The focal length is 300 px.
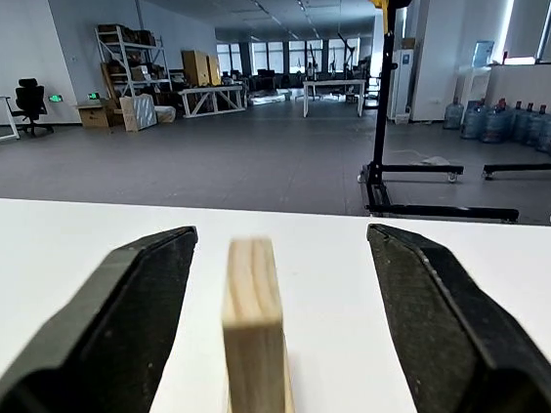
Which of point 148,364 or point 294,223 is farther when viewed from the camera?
point 294,223

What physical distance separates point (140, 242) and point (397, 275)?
6.9cm

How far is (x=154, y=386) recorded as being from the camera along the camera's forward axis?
0.231 ft

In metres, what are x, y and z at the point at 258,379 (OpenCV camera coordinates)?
(-0.005, 0.053, 0.089)

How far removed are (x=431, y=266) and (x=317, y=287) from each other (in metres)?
0.209

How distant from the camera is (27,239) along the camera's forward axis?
14.76 inches

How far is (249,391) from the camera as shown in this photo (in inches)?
3.59

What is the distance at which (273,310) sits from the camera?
0.084m

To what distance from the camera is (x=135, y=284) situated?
63 mm

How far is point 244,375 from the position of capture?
8.9 centimetres

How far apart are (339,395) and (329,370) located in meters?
0.017

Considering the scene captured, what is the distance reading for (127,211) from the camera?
441 mm

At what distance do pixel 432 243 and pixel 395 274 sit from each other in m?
0.014

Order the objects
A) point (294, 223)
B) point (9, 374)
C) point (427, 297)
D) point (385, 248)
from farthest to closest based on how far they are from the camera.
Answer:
1. point (294, 223)
2. point (385, 248)
3. point (427, 297)
4. point (9, 374)

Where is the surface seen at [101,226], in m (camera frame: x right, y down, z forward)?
(-0.237, 0.027, 0.401)

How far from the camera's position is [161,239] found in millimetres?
81

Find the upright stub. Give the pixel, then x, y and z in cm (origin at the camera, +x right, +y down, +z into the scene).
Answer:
(255, 331), at (-0.6, 3.5, 8.2)
